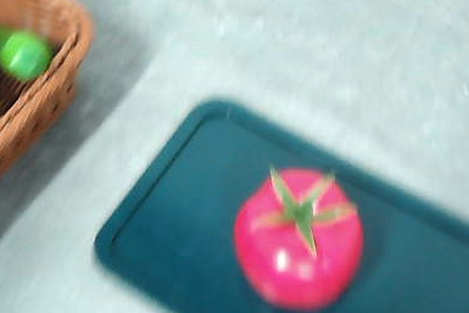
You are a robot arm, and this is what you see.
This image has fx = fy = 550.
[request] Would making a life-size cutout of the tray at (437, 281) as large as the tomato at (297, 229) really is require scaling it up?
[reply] no
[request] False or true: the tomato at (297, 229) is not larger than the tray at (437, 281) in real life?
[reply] true
